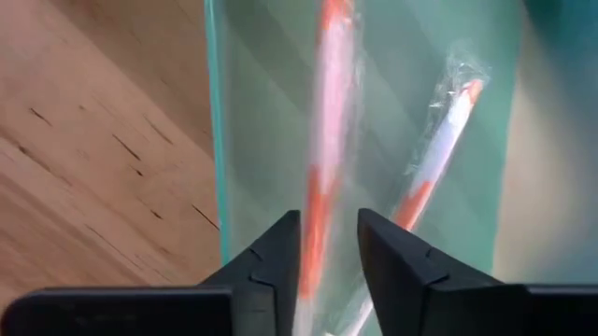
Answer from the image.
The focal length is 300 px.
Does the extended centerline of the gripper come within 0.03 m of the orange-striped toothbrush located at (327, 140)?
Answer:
yes
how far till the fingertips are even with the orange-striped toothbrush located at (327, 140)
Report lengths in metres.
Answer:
0.044 m
